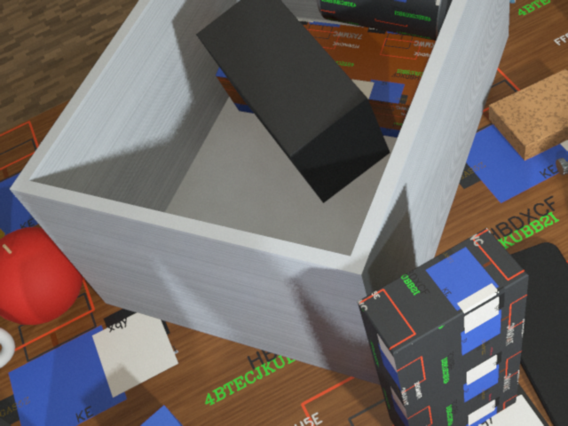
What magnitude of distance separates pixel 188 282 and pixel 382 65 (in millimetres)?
260

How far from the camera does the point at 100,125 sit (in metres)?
0.593

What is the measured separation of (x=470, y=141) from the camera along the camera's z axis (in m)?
0.672

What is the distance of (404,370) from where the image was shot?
1.340ft

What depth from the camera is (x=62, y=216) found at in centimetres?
53.4

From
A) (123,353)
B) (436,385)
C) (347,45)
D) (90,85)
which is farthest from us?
(347,45)

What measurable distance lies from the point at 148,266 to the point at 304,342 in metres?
0.127

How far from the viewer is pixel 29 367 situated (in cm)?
64.5

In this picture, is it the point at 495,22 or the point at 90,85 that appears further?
the point at 495,22

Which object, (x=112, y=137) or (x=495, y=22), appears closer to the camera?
(x=112, y=137)

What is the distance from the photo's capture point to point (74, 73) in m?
1.892

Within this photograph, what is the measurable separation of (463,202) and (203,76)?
10.60 inches

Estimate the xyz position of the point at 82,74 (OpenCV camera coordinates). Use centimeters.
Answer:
(-50.1, -34.4, 188.5)

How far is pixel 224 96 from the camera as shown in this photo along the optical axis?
30.21 inches

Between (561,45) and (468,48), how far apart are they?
0.637ft

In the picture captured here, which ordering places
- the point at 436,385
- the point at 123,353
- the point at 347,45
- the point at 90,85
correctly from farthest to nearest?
the point at 347,45 → the point at 123,353 → the point at 90,85 → the point at 436,385

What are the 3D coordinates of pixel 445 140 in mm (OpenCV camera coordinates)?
(121, -54, 570)

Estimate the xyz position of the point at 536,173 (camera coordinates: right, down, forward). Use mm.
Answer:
(216, -34, 649)

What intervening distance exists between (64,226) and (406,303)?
0.271 m

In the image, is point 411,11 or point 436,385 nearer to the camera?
point 436,385

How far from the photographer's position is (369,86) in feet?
2.141

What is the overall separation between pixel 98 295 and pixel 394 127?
30.3 cm

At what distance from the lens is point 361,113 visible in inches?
21.77
